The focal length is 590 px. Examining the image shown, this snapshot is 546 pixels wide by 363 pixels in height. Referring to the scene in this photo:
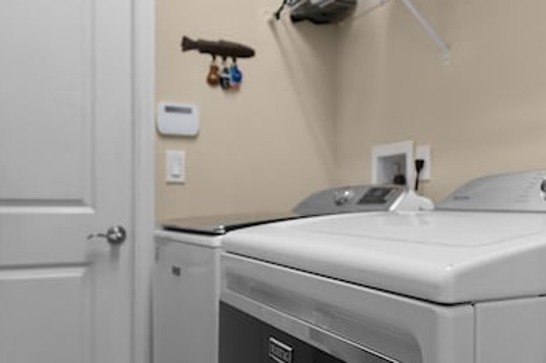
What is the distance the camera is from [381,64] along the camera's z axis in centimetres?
223

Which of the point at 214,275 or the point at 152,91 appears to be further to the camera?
the point at 152,91

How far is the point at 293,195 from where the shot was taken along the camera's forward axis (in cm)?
245

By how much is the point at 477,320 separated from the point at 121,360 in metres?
1.78

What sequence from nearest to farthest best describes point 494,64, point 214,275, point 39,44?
point 214,275
point 494,64
point 39,44

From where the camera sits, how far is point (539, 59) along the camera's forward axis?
1528 mm

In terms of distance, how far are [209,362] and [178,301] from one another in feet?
0.98

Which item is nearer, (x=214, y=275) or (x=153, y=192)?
(x=214, y=275)

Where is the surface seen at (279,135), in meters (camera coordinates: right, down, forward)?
(0.03, -0.19, 2.43)

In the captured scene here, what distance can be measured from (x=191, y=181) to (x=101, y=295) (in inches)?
20.5

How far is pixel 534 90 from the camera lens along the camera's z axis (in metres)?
1.54

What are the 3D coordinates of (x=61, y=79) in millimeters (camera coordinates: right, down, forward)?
(-719, -346, 2126)

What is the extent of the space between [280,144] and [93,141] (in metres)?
0.71

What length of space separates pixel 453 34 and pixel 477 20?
0.11 meters

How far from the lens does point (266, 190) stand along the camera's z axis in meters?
2.40

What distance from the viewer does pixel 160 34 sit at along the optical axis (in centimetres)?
226

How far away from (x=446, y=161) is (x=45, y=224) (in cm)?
135

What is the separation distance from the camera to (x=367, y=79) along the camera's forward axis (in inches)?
91.6

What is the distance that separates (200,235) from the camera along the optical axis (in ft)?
4.88

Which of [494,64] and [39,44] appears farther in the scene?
[39,44]

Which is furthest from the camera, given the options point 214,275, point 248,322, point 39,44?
point 39,44

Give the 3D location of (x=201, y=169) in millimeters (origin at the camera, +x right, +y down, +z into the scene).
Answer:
(-266, -45, 2299)

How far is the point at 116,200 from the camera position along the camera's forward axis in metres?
2.18
